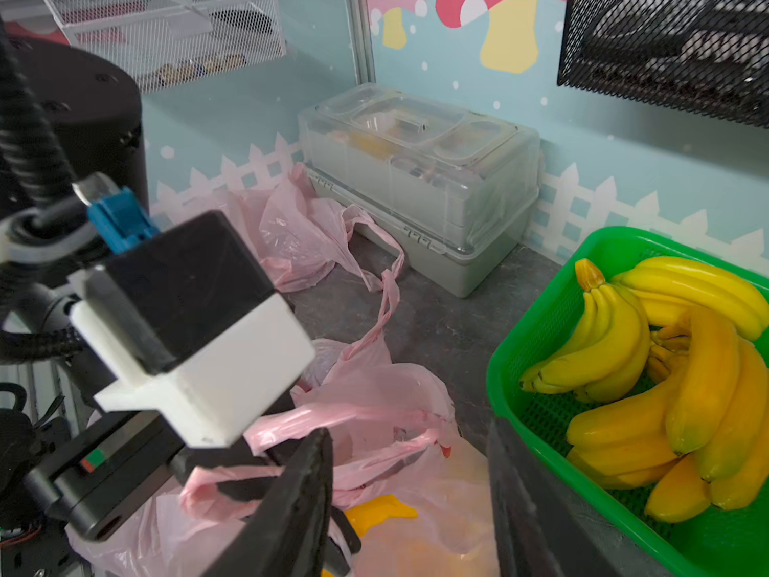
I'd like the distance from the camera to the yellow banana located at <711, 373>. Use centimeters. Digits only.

32.2

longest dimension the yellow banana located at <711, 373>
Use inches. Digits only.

5.7

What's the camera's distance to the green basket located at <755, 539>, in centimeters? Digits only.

29.1

